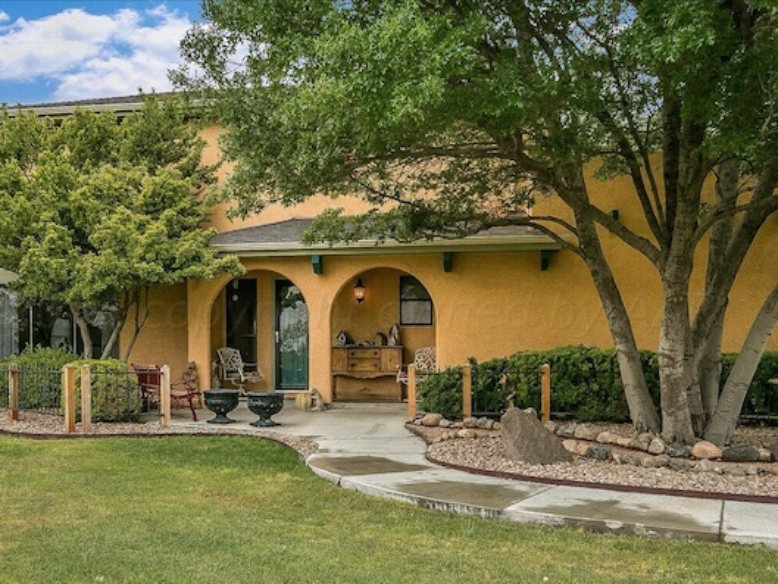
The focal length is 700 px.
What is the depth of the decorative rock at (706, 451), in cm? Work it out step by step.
Endpoints: (691, 450), (722, 452)
Actual size ≈ 34.2 cm
Size in the image = sqrt((722 - 691)^2 + (452 - 450)^2) = 31 px
Distance = focal length * actual size / size in the image = 700 * 34.2 / 31 = 772.3 cm
